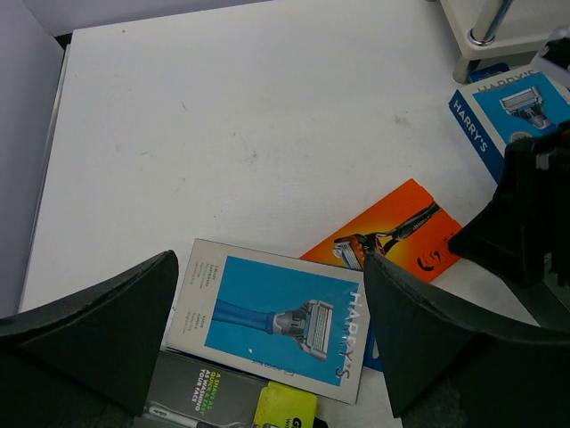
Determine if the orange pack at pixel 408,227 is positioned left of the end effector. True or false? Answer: False
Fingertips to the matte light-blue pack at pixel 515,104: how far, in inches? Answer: 15.9 in in a straight line.
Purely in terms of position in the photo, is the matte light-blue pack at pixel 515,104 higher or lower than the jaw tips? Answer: The matte light-blue pack at pixel 515,104 is higher in the photo.
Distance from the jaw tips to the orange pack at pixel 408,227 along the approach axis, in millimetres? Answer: 148 mm.
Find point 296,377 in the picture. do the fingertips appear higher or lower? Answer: The fingertips are higher in the picture.
